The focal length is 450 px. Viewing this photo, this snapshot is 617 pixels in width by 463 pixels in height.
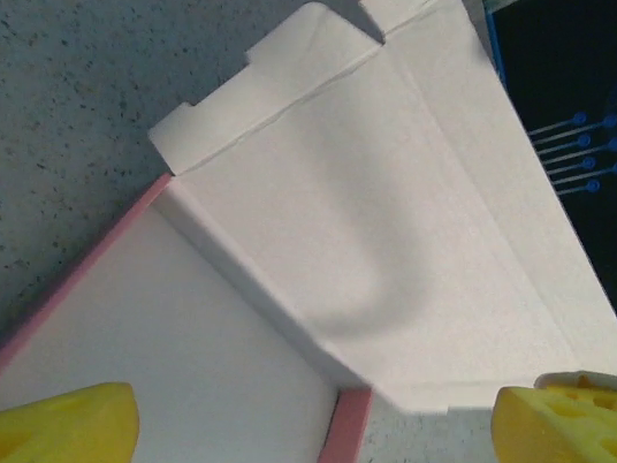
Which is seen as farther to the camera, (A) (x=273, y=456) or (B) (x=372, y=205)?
(A) (x=273, y=456)

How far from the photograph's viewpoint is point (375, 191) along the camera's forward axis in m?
0.184

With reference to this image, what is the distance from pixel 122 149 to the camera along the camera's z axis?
0.793ft

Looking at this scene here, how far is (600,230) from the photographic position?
69.8 centimetres

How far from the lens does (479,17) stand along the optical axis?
72.6cm

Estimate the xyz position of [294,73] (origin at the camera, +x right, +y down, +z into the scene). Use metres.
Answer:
(-0.005, -0.056, 0.160)

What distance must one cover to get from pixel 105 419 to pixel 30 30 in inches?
8.49

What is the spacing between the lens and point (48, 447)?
6.4 cm

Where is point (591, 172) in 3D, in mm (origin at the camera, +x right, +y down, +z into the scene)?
(447, -94, 706)

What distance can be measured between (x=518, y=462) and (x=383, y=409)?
301 millimetres

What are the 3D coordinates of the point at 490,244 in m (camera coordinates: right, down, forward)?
(0.074, 0.005, 0.181)

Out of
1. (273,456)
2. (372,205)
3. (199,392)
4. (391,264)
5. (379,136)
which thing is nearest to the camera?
(379,136)

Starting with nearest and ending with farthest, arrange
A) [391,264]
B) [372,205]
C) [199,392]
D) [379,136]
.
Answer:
1. [379,136]
2. [372,205]
3. [391,264]
4. [199,392]

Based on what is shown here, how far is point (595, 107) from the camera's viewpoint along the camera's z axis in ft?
2.300

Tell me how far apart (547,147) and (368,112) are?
70.5cm

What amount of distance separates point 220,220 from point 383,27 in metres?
0.132

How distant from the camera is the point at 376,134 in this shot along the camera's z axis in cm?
16.5

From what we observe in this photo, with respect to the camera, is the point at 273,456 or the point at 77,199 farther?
the point at 273,456

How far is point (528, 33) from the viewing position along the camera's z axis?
2.514ft

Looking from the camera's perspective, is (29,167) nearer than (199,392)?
Yes

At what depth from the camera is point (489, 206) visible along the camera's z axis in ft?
0.555

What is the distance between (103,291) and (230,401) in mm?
98

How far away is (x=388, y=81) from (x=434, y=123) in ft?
0.071
